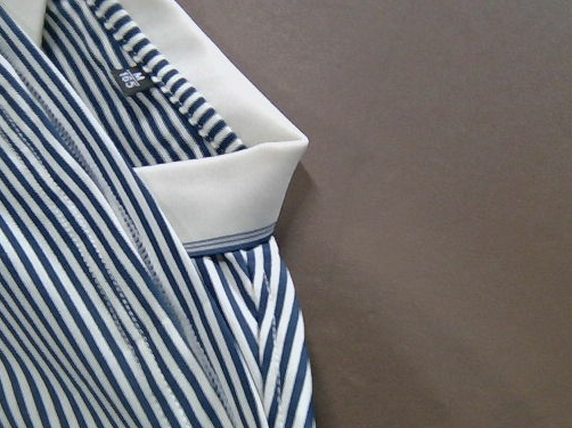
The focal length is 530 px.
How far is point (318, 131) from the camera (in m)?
0.220
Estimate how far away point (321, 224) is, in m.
0.216
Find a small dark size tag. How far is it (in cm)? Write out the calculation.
Position in the image: (132, 79)
Edge pixels: (119, 84), (145, 74)
Span in the image = √((145 − 119)² + (84 − 74)²) = 28 px
True span ≈ 1.2 cm
Distance from the camera = focal length × true span ÷ span in the image = 530 × 1.2 ÷ 28 = 22.7 cm
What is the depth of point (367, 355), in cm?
20.8
